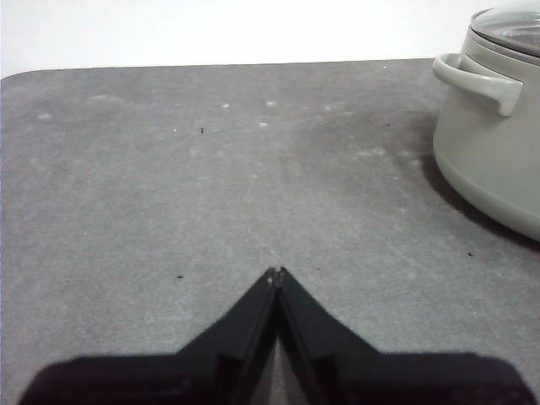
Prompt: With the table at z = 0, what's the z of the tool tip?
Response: roughly 106 mm

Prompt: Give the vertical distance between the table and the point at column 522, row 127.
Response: roughly 95 mm

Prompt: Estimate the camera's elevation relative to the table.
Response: roughly 205 mm

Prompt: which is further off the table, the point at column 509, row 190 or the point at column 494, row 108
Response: the point at column 494, row 108

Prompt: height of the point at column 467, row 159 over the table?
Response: roughly 53 mm

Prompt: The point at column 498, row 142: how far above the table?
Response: roughly 79 mm

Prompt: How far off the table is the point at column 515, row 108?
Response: roughly 106 mm

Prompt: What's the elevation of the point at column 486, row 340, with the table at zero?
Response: roughly 0 mm

